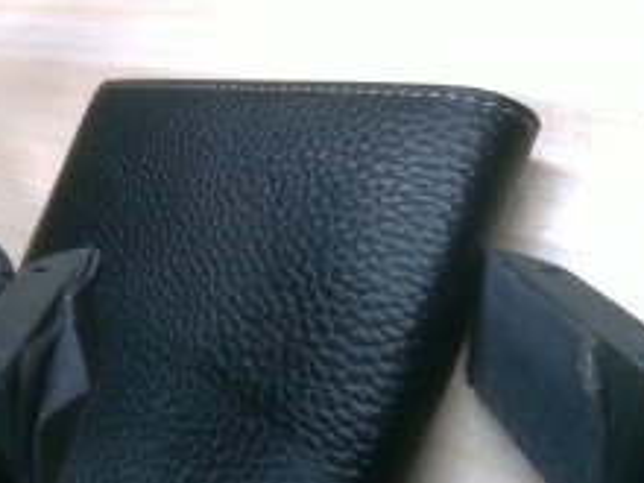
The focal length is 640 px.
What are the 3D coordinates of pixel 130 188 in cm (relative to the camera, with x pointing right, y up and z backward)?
(-4.6, 1.3, -14.8)

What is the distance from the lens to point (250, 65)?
0.540 feet

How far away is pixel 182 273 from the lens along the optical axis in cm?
13.2

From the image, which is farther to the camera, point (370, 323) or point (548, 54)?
point (548, 54)

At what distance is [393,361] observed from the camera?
4.24 inches

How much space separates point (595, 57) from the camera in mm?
128

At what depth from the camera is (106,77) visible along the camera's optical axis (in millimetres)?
188

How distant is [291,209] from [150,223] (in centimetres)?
3.6

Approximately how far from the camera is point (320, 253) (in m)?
0.120

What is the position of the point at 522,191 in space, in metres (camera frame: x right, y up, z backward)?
(0.036, 0.009, -0.124)

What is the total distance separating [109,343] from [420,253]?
6.8 cm

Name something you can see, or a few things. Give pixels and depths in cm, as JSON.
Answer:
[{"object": "wallet", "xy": [282, 191], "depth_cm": 12.9}]

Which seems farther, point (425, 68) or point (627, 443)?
point (425, 68)

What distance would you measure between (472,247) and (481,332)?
0.47 inches

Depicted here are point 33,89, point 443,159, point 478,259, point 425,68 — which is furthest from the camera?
point 33,89

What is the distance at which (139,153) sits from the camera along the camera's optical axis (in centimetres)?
15.1

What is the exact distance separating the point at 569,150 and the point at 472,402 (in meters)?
0.049

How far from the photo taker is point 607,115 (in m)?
0.123
